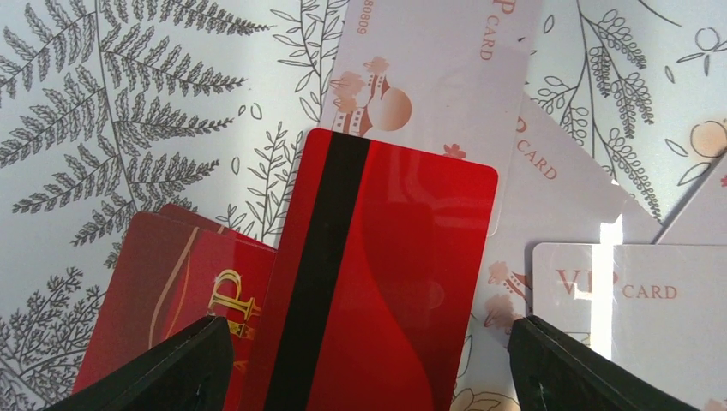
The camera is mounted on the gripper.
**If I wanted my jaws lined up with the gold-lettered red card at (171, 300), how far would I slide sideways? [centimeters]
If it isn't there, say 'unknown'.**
Left by 5.6 centimeters

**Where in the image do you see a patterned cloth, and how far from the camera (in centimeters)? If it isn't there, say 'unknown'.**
(104, 104), 11.0 centimeters

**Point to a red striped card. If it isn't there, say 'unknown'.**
(377, 282)

